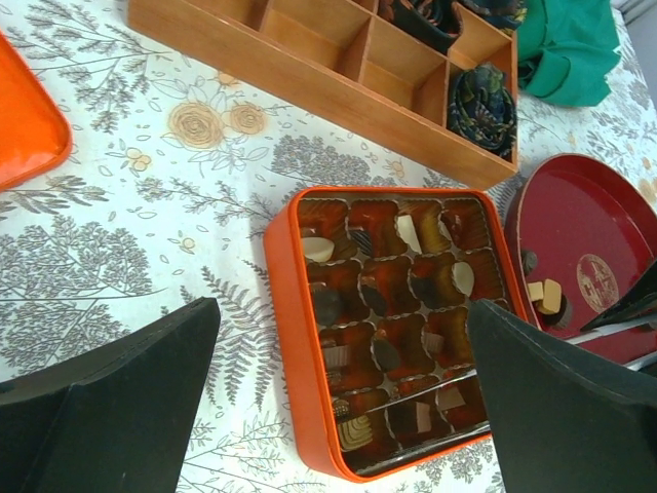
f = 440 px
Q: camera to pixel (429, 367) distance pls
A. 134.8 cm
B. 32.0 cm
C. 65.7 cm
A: B. 32.0 cm
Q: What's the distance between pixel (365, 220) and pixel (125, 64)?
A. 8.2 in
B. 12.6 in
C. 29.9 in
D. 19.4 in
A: A. 8.2 in
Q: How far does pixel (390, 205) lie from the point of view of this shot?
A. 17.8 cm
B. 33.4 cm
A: B. 33.4 cm
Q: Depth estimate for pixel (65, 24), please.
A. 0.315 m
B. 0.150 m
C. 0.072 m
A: A. 0.315 m
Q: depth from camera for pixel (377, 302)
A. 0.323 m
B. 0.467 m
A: A. 0.323 m
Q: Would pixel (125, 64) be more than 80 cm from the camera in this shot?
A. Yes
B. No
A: B. No
